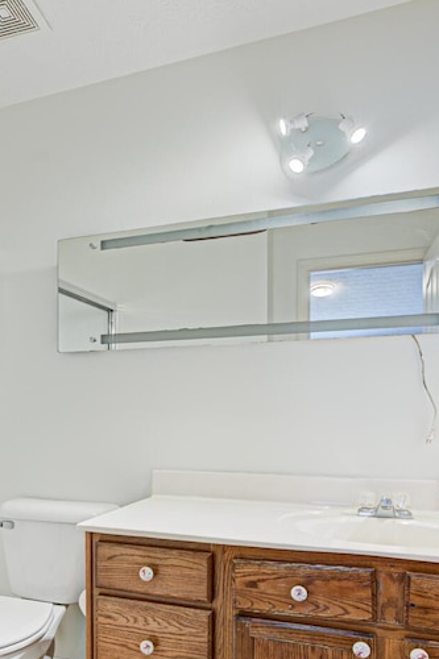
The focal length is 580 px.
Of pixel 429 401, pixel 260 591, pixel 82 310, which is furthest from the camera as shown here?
pixel 82 310

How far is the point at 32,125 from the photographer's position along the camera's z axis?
2514mm

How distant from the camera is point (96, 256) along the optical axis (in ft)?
7.54

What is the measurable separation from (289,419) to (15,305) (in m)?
1.26

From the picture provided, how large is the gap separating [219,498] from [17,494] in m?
0.92

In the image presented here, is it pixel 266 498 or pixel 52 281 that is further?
pixel 52 281

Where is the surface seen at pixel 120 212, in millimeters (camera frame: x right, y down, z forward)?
(-397, -443, 2339)

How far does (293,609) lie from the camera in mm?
1394

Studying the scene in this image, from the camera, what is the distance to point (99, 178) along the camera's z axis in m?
2.39

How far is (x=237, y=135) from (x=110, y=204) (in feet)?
1.80

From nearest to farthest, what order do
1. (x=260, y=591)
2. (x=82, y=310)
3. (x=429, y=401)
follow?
(x=260, y=591)
(x=429, y=401)
(x=82, y=310)

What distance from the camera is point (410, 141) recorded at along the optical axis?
2.06 metres

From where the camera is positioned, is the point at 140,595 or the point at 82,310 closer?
the point at 140,595

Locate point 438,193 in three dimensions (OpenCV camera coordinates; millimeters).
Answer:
(669, -406, 1975)

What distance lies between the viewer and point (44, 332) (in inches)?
93.6

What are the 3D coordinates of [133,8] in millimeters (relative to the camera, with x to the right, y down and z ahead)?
(-304, -1068, 2134)

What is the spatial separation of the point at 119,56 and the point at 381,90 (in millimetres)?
961

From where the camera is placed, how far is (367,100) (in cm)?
212

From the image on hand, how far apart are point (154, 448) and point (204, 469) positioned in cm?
22

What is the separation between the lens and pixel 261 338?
2069 millimetres

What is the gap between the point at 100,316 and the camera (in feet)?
7.41

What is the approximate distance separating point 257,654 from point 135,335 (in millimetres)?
1215

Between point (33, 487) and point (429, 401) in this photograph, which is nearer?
point (429, 401)
